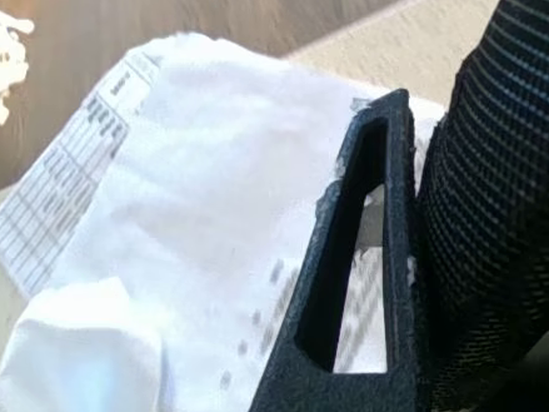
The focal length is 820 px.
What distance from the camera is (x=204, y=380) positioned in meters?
0.461

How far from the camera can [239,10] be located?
1890 millimetres

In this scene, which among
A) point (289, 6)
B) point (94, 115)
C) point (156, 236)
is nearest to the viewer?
point (156, 236)

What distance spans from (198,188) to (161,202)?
28 mm

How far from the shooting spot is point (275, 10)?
5.995 feet

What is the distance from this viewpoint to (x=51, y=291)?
50.1cm

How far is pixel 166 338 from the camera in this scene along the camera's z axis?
1.597 ft

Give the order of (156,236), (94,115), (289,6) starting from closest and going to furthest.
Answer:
(156,236) → (94,115) → (289,6)

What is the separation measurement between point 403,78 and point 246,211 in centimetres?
12.0

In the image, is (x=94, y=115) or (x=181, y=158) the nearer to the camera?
(x=181, y=158)

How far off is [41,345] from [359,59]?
24.1 cm

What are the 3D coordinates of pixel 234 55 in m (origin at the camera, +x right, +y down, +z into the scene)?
(-0.024, -0.097, 0.522)

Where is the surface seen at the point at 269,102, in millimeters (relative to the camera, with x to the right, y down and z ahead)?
(-2, -64, 494)

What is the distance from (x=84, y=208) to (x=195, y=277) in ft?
0.368

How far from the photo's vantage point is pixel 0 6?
2.444 metres

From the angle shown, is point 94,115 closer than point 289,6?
Yes

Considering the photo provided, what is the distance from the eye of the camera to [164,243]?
1.673 feet

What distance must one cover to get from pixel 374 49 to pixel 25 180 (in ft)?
0.911

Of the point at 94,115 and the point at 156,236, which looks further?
the point at 94,115

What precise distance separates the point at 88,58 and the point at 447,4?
1.805m

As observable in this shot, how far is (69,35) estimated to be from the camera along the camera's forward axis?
87.45 inches

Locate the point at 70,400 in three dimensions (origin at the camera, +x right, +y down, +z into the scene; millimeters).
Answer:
(-111, 107, 482)

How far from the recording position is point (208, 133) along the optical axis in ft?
1.687
